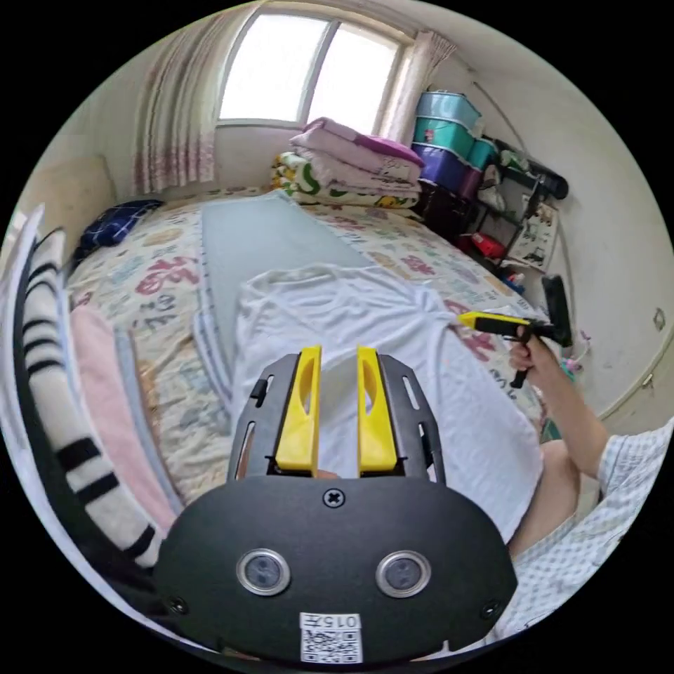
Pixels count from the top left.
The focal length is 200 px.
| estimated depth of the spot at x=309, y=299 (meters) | 0.497 |
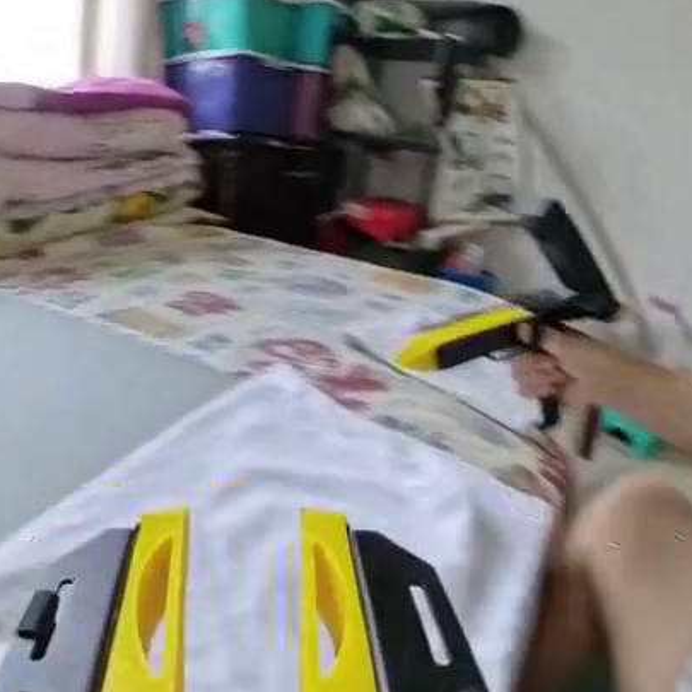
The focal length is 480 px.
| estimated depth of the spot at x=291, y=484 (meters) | 0.572 |
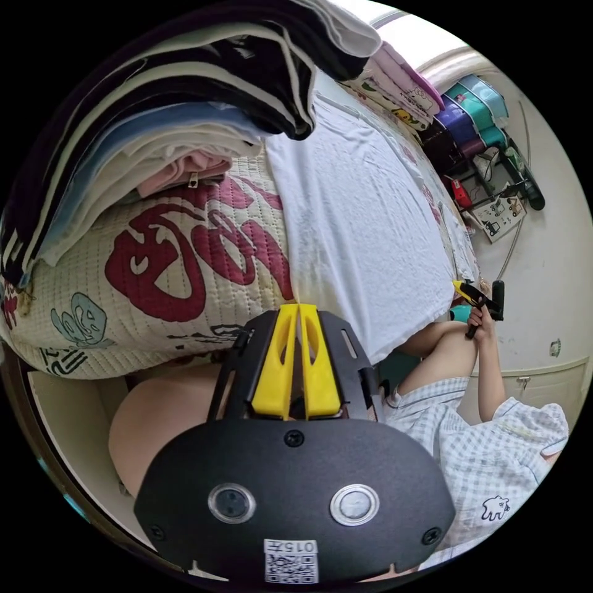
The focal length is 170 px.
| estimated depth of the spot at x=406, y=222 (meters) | 0.389 |
